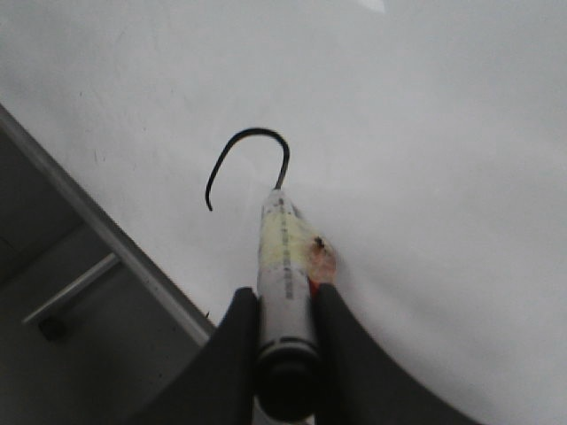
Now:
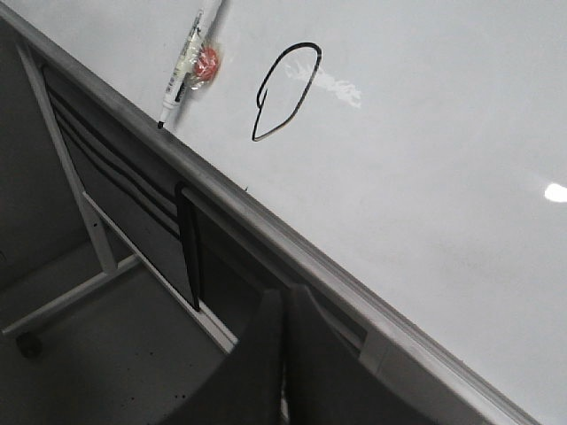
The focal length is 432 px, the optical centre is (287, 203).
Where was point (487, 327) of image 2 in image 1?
out of view
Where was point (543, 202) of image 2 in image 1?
out of view
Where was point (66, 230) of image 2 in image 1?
[69, 209]
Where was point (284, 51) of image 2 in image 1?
[234, 134]
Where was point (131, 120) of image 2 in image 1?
[60, 189]
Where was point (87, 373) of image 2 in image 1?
[112, 353]
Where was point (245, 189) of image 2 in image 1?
[207, 314]
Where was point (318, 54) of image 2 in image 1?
[284, 148]
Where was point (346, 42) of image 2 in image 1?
[325, 138]
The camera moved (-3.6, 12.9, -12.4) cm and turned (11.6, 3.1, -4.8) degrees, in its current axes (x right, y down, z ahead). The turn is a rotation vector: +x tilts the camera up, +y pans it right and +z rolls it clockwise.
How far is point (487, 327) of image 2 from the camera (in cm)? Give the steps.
In image 1: out of view, so can't triangulate
Depth ≈ 26.0 cm
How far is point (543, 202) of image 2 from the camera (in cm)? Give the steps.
In image 1: out of view, so can't triangulate
Depth ≈ 24.3 cm
